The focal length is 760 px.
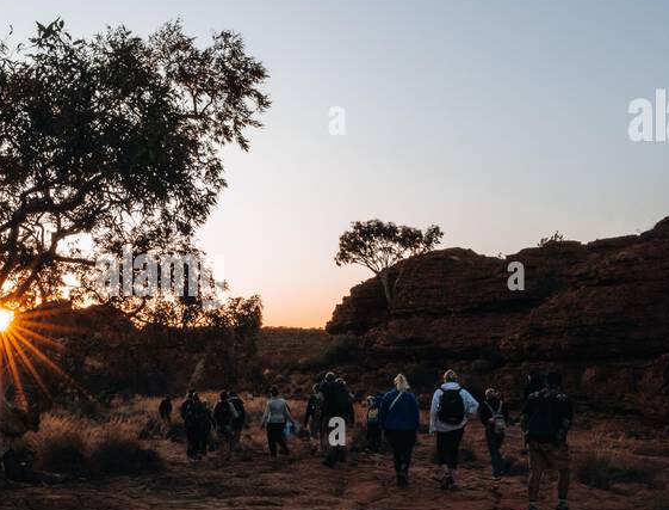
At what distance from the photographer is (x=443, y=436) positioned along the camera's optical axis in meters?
14.2

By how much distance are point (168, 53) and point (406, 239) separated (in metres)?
41.2

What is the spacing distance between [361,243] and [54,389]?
3989cm

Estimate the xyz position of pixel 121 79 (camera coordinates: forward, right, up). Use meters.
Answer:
(12.61, -3.59, 2.95)

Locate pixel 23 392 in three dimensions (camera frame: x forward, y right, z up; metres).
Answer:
(15.21, -6.67, -2.92)

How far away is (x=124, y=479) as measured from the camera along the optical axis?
15.1m

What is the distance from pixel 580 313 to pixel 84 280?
819 inches

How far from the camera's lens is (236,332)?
14.7 meters

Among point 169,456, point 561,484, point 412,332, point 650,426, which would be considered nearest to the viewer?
point 561,484

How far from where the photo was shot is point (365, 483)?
1477 cm

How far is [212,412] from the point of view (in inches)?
832

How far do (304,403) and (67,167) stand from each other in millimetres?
25430

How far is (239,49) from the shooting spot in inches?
568

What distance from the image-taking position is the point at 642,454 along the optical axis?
2100cm

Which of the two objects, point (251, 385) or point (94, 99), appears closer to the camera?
point (94, 99)

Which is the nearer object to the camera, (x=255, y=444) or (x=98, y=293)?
(x=98, y=293)

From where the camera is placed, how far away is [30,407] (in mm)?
14614

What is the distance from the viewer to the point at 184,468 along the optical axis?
16739 mm

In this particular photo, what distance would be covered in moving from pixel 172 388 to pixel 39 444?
1976 cm

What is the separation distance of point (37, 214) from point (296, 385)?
3040 centimetres

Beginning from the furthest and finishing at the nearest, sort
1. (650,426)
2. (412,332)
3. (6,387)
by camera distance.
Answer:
(412,332)
(650,426)
(6,387)

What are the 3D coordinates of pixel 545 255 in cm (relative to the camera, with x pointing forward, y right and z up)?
(3887, 942, -17)

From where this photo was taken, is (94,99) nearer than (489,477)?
Yes
